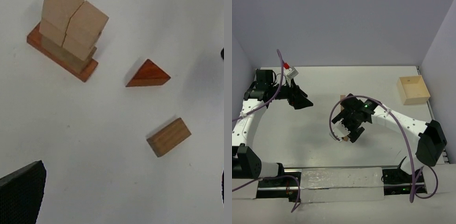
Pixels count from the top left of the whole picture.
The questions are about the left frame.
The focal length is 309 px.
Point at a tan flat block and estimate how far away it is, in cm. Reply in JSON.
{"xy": [169, 136], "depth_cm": 42.4}
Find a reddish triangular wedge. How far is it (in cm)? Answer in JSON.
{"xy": [148, 74], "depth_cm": 41.7}
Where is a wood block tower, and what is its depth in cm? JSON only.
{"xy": [67, 29], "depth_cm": 32.3}
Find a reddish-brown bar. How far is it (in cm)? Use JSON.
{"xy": [89, 71], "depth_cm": 40.1}
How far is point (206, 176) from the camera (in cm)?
45.1
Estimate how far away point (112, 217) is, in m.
0.381
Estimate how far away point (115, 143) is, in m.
0.406
